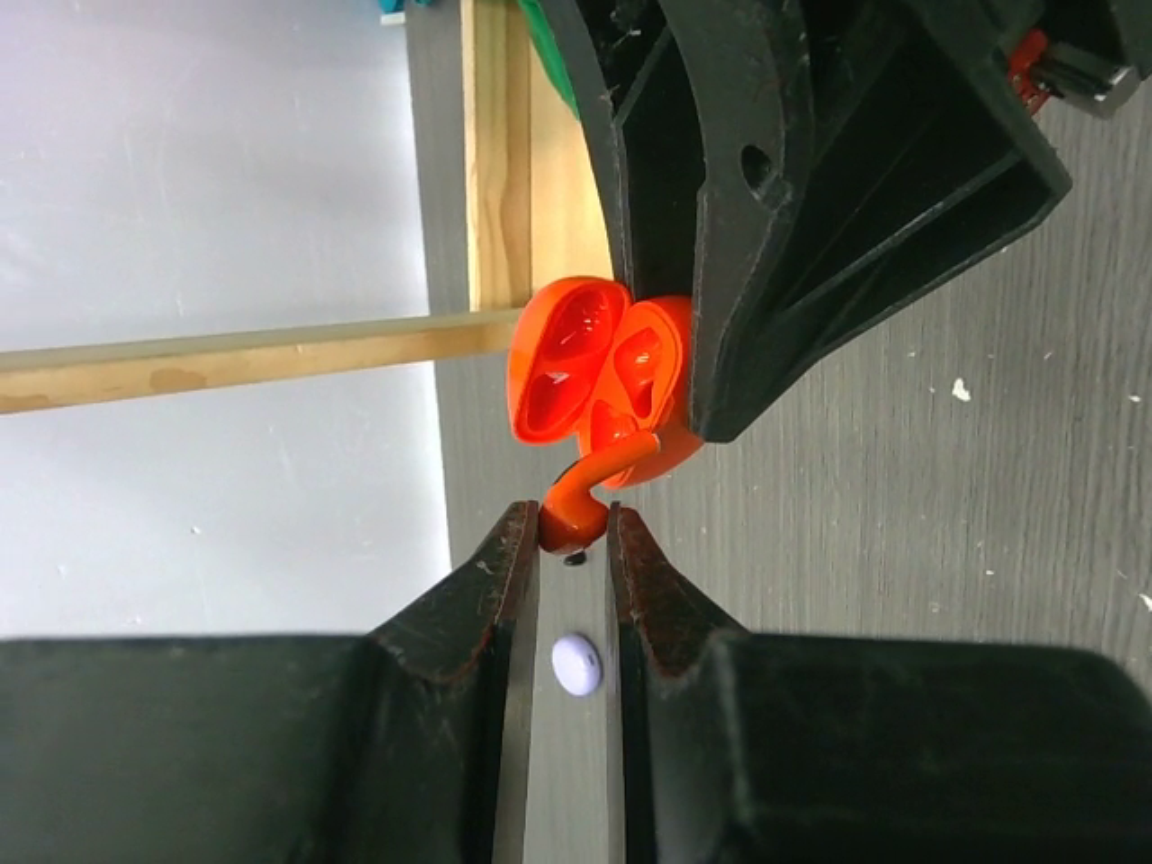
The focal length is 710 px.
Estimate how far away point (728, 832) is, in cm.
3.8
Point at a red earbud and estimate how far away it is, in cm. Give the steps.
Location: (578, 508)
Opposite edges: (549, 552), (628, 434)
Span in the image = sqrt((628 - 549)^2 + (552 - 434)^2) = 142 px
Physical span: about 2.9 cm
Depth = focal length * physical span / span in the image = 710 * 2.9 / 142 = 14.5 cm
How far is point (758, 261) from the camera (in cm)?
10.4
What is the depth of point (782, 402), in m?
0.39
